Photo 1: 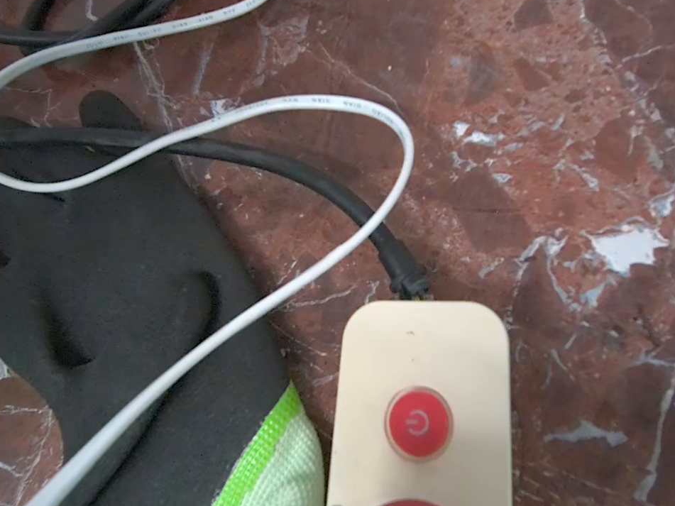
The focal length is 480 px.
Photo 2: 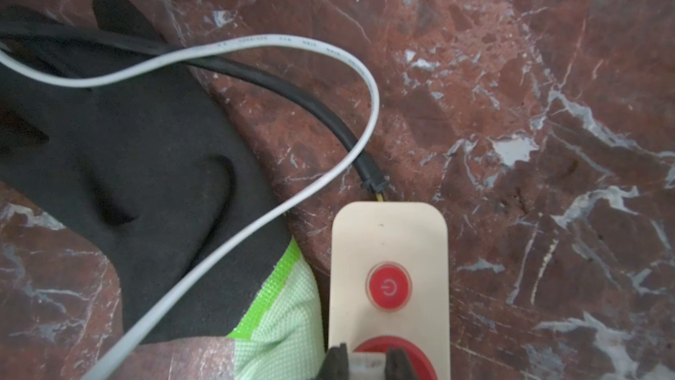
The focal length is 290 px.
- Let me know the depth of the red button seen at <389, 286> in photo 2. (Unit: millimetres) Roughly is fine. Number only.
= 108
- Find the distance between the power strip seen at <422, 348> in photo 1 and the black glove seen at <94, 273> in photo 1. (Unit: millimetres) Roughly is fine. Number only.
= 133
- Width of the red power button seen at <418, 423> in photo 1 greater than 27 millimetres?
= no
